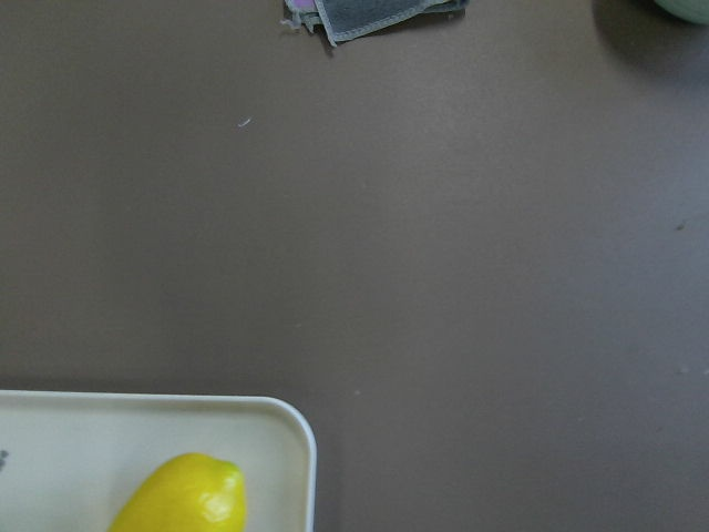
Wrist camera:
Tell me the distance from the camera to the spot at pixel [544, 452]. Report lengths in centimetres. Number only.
31.8
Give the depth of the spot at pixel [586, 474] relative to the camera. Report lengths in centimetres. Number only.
31.6
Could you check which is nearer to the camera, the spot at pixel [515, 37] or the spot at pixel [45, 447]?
spot at pixel [45, 447]
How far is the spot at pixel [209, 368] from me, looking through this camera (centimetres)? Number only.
32.5
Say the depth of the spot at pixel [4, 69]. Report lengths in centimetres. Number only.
36.3
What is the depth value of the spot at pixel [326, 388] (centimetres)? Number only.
32.3
